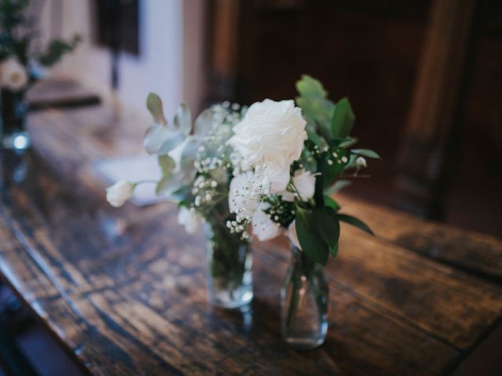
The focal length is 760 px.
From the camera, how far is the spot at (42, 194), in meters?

1.282 meters

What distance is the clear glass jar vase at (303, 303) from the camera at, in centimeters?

86.2 centimeters

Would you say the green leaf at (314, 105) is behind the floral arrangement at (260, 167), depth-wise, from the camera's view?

yep

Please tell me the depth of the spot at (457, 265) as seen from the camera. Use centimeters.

106.4 centimeters

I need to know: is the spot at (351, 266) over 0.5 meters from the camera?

yep

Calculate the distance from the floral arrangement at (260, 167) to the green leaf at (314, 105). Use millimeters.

154 millimeters

